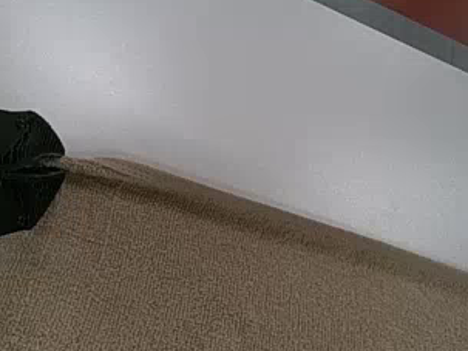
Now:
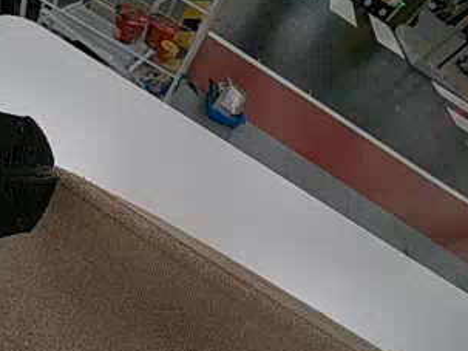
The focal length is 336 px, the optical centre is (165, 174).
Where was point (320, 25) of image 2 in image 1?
out of view
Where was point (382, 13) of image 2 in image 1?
out of view
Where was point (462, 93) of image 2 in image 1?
out of view
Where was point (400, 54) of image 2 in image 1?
out of view
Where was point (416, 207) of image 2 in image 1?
out of view
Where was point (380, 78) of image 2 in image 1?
out of view
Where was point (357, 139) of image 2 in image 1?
out of view
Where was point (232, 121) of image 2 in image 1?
out of view
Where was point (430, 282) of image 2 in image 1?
out of view
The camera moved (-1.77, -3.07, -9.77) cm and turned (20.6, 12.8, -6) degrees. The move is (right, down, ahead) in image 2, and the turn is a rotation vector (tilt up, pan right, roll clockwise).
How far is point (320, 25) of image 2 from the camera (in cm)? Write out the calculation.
Same point in image 1: out of view, so can't triangulate
Depth by eye ~ 448.5 cm
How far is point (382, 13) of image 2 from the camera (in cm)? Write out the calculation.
Same point in image 1: out of view, so can't triangulate
Depth by eye ~ 672.7 cm
